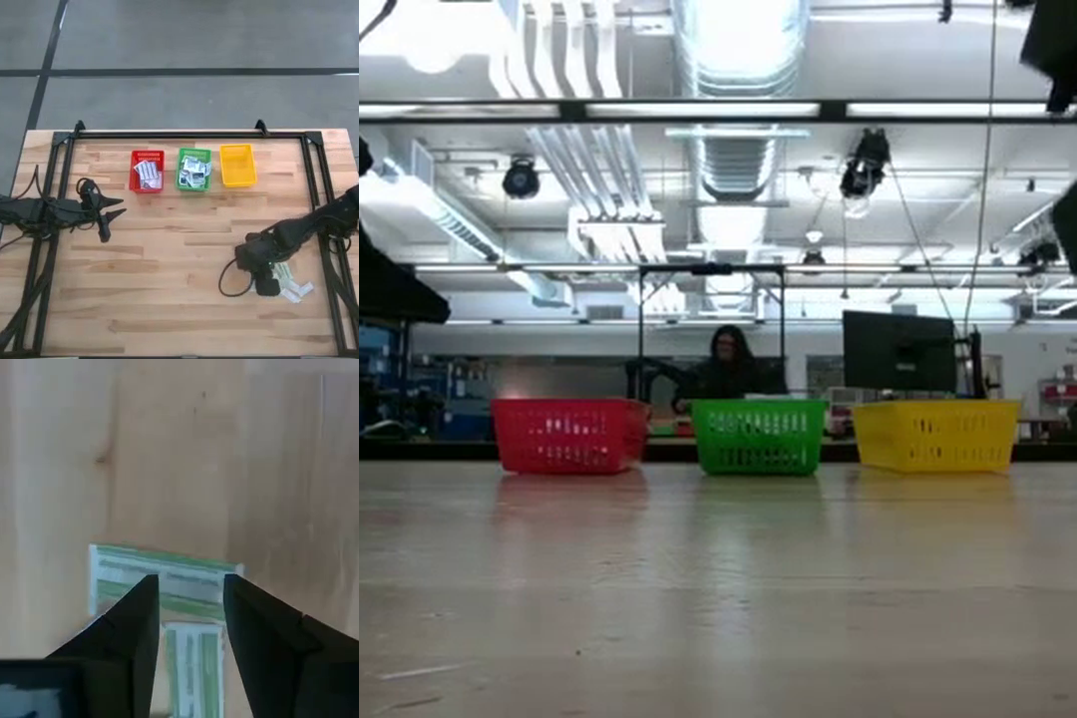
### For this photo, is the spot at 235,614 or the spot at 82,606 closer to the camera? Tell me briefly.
Closer: the spot at 235,614

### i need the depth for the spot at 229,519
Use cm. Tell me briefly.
Its depth is about 11.5 cm.

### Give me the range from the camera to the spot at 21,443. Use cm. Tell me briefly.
Close to 12.8 cm.

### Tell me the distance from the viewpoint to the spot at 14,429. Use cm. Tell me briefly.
Depth: 12.8 cm.

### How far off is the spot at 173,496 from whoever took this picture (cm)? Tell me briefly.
I'd estimate 11.8 cm.

